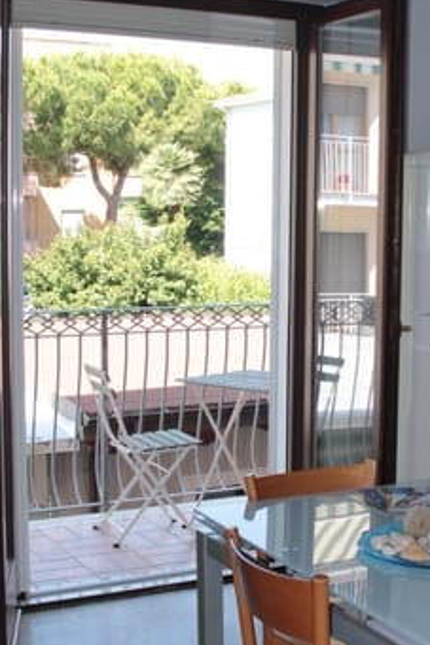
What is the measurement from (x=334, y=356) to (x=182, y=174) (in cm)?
613

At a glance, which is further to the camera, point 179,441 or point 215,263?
point 215,263

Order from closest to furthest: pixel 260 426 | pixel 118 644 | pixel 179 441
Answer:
pixel 118 644 < pixel 179 441 < pixel 260 426

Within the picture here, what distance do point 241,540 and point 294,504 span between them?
330mm

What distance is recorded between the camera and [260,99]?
921 cm

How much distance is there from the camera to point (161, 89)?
10174 mm

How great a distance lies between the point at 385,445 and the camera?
4.14 metres

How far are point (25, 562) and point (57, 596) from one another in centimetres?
19

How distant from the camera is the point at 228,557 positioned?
2.60m

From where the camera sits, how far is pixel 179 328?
782 cm

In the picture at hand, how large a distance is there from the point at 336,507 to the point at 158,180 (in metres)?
7.89

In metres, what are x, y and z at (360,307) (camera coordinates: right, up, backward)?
(0.58, 0.06, -4.38)

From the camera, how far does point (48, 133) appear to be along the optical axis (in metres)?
10.1

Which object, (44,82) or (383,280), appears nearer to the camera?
(383,280)

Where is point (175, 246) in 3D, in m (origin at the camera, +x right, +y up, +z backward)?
(-0.36, 0.69, -10.16)

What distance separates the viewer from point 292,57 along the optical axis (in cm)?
454

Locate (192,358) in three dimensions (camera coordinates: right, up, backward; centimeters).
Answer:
(-16, -26, -805)

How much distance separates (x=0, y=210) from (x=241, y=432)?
171 inches

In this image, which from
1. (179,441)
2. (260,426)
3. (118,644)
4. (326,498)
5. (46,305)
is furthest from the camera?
(46,305)

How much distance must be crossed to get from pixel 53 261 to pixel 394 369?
5.90m

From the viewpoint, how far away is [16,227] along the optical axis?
13.4ft

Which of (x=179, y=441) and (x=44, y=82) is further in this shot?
(x=44, y=82)

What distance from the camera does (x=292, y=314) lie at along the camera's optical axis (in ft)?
15.1
